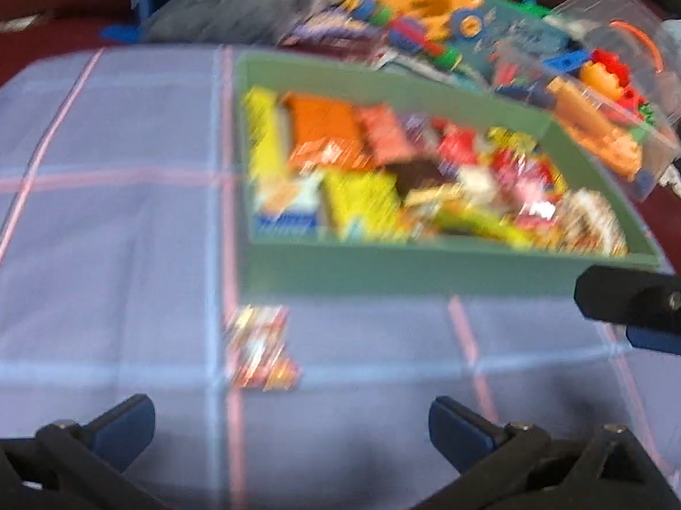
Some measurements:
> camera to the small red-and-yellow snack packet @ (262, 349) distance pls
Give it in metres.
0.228 metres
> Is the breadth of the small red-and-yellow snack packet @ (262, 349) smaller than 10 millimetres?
no
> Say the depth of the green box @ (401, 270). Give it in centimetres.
25.2 centimetres
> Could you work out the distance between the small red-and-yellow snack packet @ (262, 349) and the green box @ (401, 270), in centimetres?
9.6 centimetres
